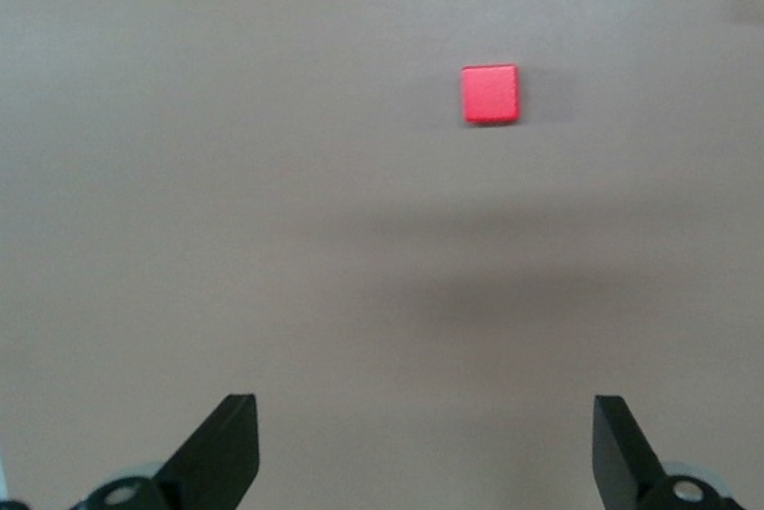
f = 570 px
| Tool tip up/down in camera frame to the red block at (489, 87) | up |
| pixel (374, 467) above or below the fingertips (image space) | below |
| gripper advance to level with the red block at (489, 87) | 35.3cm |
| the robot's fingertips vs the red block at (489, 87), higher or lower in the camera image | lower |
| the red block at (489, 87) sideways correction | right by 3.4cm |
